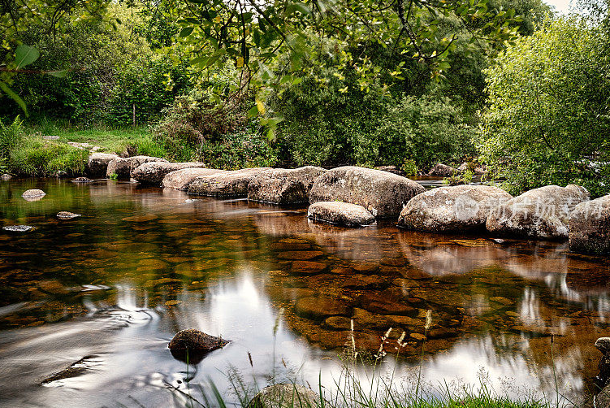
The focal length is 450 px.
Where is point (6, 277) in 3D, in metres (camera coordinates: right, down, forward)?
(-3.63, 0.89, 5.49)

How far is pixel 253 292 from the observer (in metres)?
5.06

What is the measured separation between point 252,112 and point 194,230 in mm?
6734

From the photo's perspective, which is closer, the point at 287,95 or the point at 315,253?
the point at 315,253

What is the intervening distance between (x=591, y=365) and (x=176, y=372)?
3070mm

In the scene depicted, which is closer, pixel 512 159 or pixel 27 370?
pixel 27 370

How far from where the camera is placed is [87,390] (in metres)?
3.08

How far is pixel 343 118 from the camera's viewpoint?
20.5m

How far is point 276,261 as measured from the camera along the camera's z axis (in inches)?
248

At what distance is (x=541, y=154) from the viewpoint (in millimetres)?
9154

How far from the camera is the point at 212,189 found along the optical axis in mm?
13710

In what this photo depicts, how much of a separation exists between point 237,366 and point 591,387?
2.49 meters

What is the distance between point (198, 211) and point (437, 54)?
8.27 meters

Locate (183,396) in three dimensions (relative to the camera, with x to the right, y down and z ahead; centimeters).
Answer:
(-81, 129, 300)

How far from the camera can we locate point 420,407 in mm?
2380

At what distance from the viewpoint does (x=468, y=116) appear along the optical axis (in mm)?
23497

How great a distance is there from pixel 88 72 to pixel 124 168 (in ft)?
42.1

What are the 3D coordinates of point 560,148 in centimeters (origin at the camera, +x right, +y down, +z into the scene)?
(500, -109, 874)

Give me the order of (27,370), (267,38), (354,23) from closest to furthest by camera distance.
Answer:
1. (267,38)
2. (27,370)
3. (354,23)

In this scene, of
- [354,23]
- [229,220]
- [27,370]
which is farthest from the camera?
[229,220]

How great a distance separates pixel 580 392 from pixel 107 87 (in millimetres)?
31168

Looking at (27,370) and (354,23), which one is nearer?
(27,370)

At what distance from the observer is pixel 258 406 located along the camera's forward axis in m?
2.45
